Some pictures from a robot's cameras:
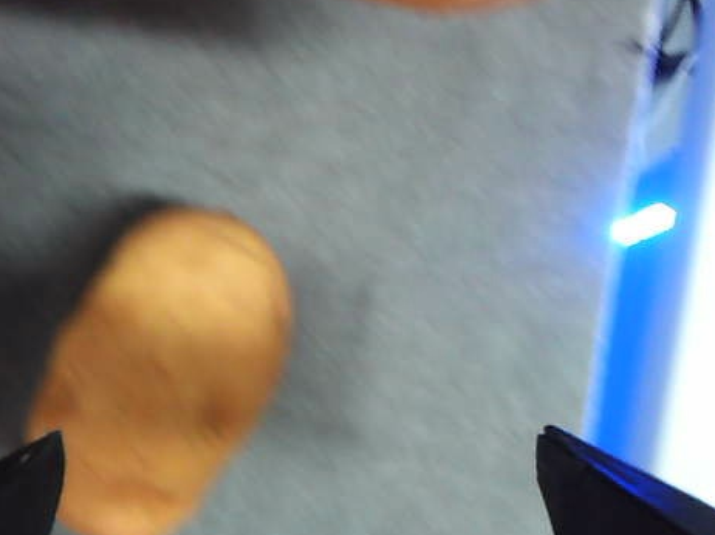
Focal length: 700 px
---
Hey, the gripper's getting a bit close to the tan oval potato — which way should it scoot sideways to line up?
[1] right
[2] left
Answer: [2]
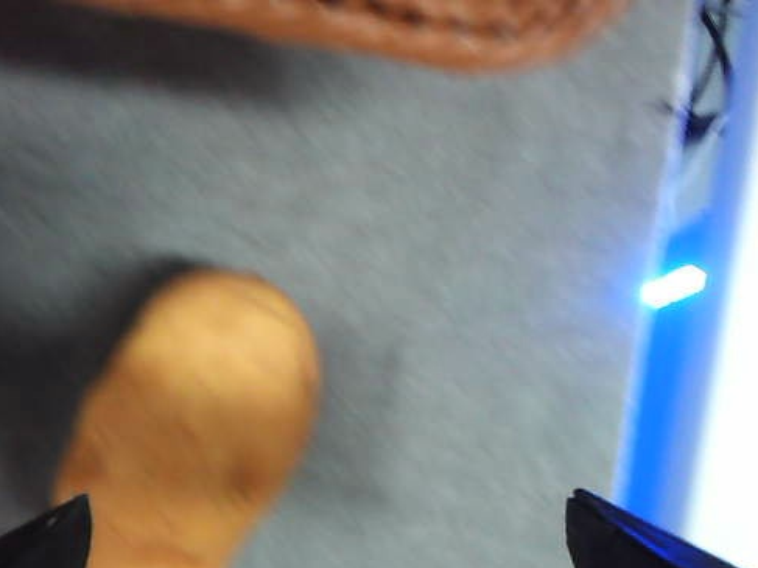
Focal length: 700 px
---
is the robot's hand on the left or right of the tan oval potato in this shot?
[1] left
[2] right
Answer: [2]
